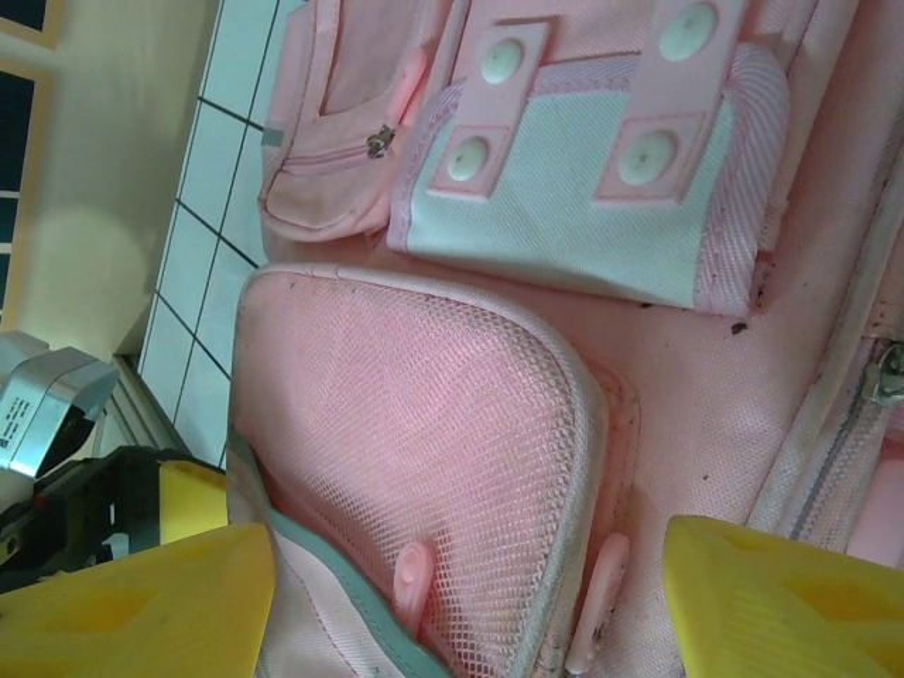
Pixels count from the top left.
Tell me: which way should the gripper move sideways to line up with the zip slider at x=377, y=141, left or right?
left

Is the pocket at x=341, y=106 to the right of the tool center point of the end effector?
no

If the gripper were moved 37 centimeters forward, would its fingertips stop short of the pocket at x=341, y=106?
no

